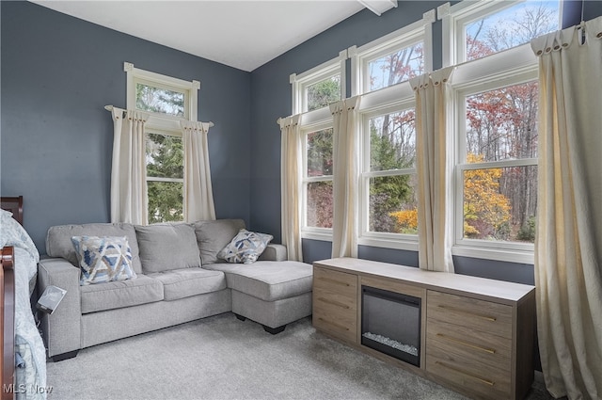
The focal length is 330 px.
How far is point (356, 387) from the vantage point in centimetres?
202

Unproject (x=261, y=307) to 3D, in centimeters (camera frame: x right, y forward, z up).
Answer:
(-34, 288, -95)

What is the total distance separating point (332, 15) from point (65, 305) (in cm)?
342

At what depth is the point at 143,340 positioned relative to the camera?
8.88ft

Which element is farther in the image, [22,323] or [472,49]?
[472,49]

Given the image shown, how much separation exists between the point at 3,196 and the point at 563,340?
171 inches

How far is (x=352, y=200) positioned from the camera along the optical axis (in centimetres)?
317

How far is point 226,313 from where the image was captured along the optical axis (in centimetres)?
335

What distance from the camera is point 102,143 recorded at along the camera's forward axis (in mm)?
3461

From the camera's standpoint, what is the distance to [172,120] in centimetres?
396

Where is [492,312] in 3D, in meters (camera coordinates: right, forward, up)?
(1.06, 1.82, -0.62)

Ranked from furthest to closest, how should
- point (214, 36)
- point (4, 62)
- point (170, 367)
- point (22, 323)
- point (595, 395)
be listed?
point (214, 36) > point (4, 62) > point (170, 367) > point (595, 395) > point (22, 323)

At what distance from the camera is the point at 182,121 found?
398cm

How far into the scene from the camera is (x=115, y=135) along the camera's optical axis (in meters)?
3.46

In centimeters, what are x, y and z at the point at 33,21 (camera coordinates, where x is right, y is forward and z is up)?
(-251, 307, 168)

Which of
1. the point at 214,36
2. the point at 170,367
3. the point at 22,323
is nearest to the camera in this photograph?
the point at 22,323

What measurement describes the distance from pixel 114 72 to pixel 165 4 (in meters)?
0.99

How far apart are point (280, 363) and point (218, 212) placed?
8.11 ft

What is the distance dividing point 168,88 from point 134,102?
51cm

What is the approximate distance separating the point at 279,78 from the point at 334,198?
187 cm

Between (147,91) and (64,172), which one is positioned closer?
(64,172)

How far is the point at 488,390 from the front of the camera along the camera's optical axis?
182cm

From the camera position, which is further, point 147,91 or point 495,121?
point 147,91
